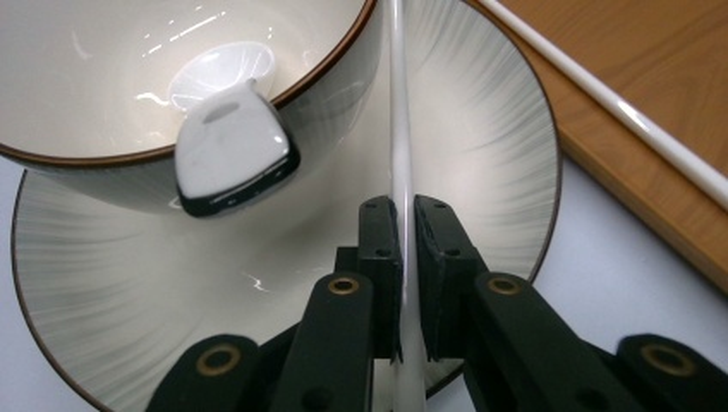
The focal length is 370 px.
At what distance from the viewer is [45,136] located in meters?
0.100

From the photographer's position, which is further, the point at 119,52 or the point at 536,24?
the point at 536,24

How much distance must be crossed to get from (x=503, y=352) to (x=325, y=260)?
0.082 m

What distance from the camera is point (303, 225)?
0.454 ft

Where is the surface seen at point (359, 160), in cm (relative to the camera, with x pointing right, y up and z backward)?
(-0.2, 1.8, -14.6)

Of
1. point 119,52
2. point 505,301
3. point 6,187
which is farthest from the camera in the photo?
point 6,187

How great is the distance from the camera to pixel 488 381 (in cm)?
6.7

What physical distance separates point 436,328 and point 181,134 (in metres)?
0.061

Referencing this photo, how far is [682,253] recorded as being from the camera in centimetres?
12.1

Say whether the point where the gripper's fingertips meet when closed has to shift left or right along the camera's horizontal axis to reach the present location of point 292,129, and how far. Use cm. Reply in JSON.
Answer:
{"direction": "left", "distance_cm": 2.5}

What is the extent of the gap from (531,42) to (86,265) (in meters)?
0.197

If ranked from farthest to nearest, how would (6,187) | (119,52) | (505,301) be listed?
(6,187) → (119,52) → (505,301)

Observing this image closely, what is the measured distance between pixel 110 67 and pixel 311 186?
3.12 inches

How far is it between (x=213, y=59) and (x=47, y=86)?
0.176 ft

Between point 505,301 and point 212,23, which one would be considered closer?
point 505,301

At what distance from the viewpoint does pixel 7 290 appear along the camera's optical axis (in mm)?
145

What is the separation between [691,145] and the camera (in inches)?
5.46

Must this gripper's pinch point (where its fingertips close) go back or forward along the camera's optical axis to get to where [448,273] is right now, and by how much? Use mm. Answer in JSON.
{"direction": "back", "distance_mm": 39}

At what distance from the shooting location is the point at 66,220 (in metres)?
0.131

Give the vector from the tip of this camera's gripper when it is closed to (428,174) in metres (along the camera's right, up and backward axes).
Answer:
(0.015, 0.020, -0.027)

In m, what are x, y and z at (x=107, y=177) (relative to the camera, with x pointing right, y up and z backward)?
(-0.054, 0.006, -0.077)

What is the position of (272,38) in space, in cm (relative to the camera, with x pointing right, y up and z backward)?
(-3.7, 6.7, -14.9)

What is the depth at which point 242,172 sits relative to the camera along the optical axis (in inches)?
1.94

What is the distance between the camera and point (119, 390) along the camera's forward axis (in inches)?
4.07

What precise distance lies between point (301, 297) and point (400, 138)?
0.063 meters

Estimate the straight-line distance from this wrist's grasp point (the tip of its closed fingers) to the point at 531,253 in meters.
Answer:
0.038

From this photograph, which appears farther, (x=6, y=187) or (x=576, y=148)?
(x=6, y=187)
